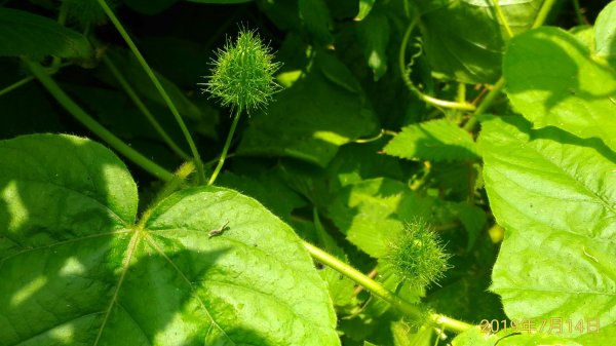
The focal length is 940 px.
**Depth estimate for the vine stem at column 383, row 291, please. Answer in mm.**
340mm.

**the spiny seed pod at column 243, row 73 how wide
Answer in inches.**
Somewhere near 1.0in.

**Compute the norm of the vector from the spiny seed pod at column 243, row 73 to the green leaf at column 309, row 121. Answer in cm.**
They're about 8.8cm apart.

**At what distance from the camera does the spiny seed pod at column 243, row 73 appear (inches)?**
The camera is 12.8in from the spiny seed pod at column 243, row 73.

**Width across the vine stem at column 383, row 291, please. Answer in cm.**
That'd be about 0.3cm.

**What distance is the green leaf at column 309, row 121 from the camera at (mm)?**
411mm or so.

